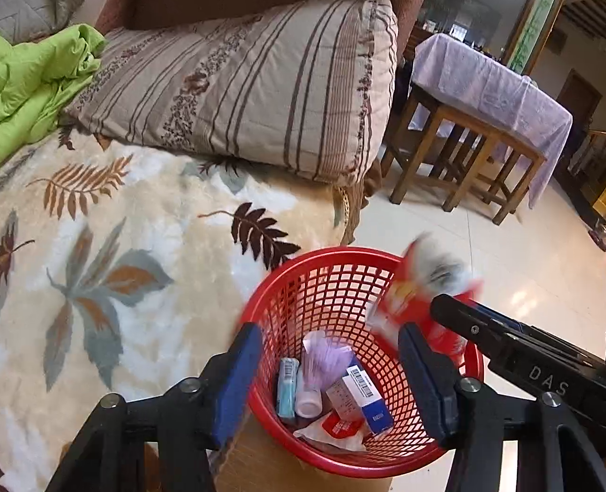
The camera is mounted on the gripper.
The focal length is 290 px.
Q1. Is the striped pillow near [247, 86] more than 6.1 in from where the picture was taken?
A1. Yes

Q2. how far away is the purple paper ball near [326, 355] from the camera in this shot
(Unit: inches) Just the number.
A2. 12.3

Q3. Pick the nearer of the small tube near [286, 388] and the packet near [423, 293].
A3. packet

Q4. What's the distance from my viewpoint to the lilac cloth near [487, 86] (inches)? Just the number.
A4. 44.3

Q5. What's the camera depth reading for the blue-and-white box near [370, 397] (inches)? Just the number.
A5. 10.6

